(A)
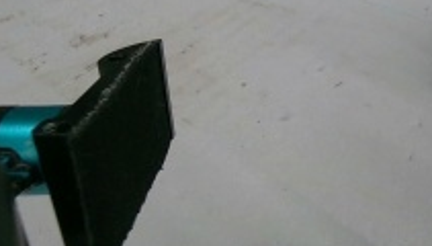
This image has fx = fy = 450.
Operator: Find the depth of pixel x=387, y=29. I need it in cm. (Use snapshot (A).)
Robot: 22.6
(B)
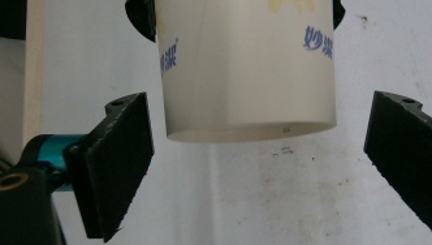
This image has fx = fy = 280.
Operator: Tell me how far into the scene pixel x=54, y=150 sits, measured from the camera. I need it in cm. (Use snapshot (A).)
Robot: 7.5
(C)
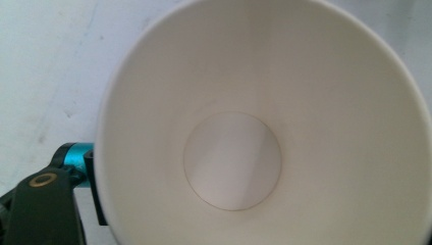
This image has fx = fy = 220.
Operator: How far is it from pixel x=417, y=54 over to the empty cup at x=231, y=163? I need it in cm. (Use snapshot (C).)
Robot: 14.4
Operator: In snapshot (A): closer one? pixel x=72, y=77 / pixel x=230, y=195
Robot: pixel x=230, y=195
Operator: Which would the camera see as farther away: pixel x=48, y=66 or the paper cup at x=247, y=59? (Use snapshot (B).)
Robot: pixel x=48, y=66
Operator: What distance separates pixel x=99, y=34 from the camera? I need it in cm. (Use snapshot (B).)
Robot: 21.0
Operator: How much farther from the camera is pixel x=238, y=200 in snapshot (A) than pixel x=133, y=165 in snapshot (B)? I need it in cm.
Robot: 7.0
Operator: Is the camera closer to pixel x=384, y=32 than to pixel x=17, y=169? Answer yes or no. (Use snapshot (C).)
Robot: no
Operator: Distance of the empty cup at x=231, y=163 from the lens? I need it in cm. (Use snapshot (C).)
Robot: 10.2
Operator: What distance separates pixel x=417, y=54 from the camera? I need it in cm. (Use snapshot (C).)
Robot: 14.2
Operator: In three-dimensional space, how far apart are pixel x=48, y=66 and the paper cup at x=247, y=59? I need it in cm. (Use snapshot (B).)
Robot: 17.7
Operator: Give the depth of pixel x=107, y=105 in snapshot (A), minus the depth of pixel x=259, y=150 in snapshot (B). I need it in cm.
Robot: -11.6
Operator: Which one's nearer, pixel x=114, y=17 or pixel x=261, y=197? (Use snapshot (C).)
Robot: pixel x=261, y=197
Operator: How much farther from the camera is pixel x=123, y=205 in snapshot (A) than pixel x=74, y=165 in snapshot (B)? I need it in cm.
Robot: 2.2
